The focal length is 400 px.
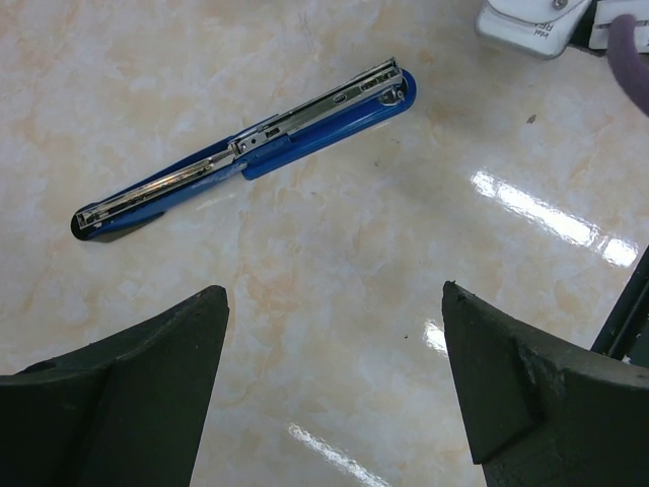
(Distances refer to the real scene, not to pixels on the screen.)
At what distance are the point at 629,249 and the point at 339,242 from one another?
0.207 metres

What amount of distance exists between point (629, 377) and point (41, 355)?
392 millimetres

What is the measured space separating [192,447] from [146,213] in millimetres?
238

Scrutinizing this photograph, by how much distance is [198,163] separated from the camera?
11.93 inches

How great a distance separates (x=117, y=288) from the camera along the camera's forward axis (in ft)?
1.056

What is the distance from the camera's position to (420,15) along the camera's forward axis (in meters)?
0.321

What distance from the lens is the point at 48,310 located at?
32.7 centimetres

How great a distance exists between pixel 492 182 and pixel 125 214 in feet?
0.922

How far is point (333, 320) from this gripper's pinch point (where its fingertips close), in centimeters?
15.2

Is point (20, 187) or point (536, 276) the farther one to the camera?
point (20, 187)

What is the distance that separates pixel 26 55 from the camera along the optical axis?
0.365m

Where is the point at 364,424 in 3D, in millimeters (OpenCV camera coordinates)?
(25, 130, 284)

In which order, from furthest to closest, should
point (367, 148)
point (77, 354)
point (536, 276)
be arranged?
point (367, 148) → point (536, 276) → point (77, 354)

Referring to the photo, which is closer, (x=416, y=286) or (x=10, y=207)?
(x=416, y=286)

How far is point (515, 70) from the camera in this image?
0.999 feet

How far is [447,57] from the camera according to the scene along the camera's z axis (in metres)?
0.313

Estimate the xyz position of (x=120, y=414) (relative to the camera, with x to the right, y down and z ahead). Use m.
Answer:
(-0.041, 0.034, 0.077)

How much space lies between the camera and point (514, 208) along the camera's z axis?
0.291 meters

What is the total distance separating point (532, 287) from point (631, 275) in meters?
0.067

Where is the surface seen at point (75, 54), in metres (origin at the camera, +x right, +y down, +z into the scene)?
(-0.232, -0.174, 0.358)

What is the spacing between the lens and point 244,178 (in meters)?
0.320

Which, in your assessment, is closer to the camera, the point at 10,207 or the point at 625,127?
the point at 625,127

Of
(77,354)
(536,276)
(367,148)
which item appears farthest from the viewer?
(367,148)

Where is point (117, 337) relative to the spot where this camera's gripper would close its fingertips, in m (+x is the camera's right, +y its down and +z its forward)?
(-0.053, 0.004, -0.053)

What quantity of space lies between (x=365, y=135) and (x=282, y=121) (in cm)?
6.6

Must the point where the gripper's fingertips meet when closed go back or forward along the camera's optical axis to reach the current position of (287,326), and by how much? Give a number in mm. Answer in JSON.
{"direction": "forward", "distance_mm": 151}

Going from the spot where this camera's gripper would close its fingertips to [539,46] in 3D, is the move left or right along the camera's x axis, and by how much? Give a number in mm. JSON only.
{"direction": "right", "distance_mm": 89}
